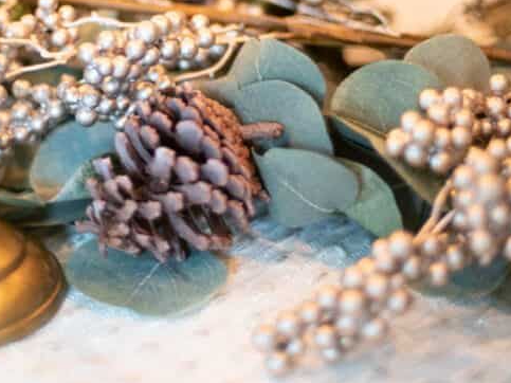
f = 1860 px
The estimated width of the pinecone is 2.3 inches.
